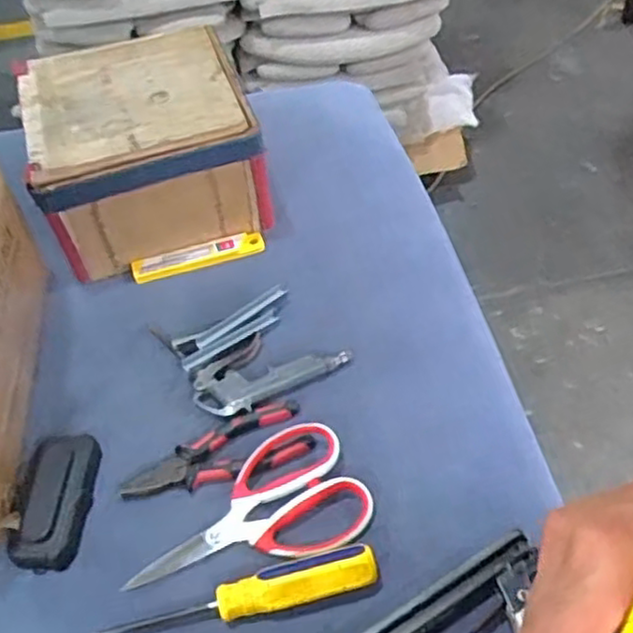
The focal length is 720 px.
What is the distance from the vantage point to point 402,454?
584 millimetres

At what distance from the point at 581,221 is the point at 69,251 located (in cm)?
143.4

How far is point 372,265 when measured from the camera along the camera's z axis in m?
0.73

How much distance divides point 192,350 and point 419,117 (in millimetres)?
1348

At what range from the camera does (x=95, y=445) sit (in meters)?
0.59

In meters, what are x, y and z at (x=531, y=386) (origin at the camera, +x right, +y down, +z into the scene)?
(0.448, 0.146, 1.504)

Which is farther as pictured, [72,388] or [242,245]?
[242,245]

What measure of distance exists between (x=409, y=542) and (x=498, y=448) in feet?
0.37

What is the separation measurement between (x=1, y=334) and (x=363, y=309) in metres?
0.32

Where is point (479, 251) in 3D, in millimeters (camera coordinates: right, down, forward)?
(394, -157, 1741)

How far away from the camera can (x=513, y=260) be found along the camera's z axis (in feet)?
5.66

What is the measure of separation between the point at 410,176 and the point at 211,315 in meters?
0.29

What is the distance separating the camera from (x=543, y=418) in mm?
1453

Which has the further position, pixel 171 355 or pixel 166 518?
pixel 171 355

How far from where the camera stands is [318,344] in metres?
0.65

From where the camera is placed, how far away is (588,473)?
4.534ft

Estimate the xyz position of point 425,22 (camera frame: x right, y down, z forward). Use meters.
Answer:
(0.239, -0.642, 1.587)

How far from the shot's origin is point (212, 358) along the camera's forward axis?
0.64 m

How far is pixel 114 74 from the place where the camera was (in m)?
0.73

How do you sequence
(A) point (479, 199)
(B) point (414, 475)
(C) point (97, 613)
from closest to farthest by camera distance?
(C) point (97, 613)
(B) point (414, 475)
(A) point (479, 199)

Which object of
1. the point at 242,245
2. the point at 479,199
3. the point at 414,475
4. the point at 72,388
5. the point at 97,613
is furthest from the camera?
the point at 479,199

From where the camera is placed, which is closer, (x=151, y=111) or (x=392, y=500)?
(x=392, y=500)

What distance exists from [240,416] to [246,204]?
224 mm
